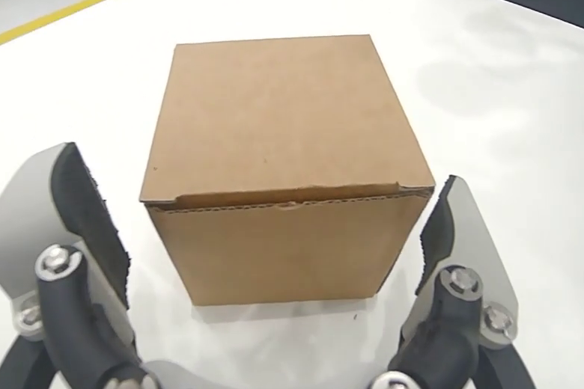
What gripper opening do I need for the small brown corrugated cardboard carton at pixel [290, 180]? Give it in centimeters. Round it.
8 centimeters.

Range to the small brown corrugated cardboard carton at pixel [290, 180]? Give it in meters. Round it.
0.10 meters.

